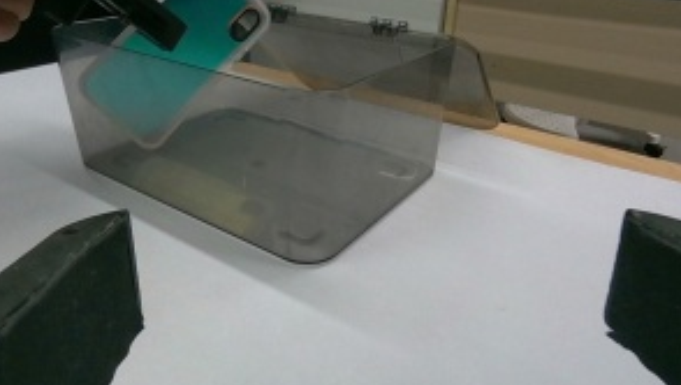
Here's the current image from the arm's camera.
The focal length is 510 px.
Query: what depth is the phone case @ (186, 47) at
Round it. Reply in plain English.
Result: Somewhere near 37 centimetres.
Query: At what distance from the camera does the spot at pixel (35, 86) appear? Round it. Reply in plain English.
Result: 52 centimetres or so.
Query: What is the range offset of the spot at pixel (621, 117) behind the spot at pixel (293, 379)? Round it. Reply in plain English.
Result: Roughly 114 centimetres farther from the camera.
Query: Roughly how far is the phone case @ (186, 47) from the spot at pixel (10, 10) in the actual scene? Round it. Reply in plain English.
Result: About 11 centimetres apart.
